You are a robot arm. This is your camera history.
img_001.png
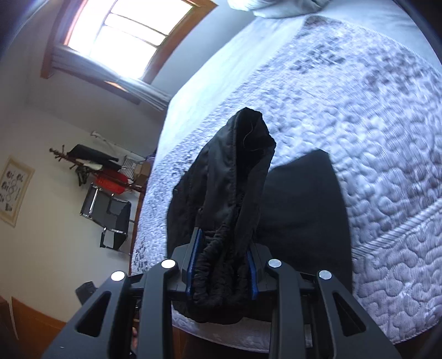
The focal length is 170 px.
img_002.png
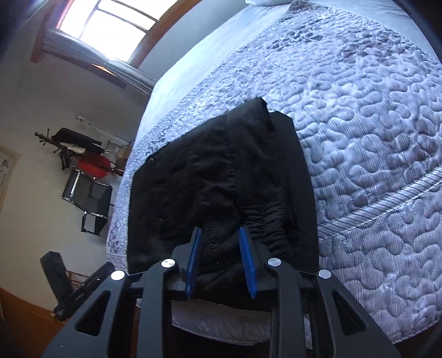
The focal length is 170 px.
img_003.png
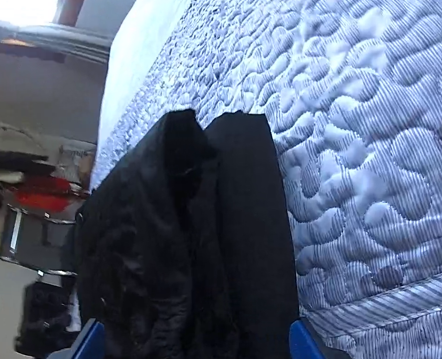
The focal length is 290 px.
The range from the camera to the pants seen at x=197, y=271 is 0.14m.
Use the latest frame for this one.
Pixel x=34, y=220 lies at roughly 1.79m from the camera.
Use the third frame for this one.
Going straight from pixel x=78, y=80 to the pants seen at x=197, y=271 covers 2.66m.
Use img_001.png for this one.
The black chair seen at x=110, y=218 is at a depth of 1.79m.
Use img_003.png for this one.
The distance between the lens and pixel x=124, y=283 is 0.18m.
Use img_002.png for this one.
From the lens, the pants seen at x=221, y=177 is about 0.15m away.
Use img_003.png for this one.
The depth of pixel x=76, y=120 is 2.64m.
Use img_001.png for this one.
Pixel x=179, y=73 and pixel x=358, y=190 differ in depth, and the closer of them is pixel x=358, y=190.
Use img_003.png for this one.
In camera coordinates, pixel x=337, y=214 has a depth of 0.15m.
